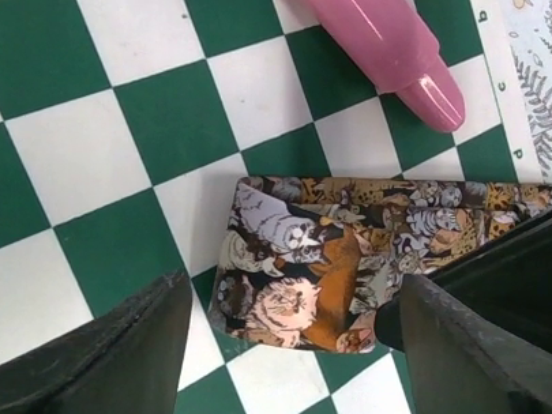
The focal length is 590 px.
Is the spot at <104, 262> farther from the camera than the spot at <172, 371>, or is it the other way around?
spot at <104, 262>
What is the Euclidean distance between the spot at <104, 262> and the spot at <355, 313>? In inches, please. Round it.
4
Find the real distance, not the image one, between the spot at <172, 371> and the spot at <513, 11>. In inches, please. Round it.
11
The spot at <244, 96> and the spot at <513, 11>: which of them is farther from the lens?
spot at <513, 11>
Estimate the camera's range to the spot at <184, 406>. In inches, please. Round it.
9
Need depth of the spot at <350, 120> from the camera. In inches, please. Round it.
10
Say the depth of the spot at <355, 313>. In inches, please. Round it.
8
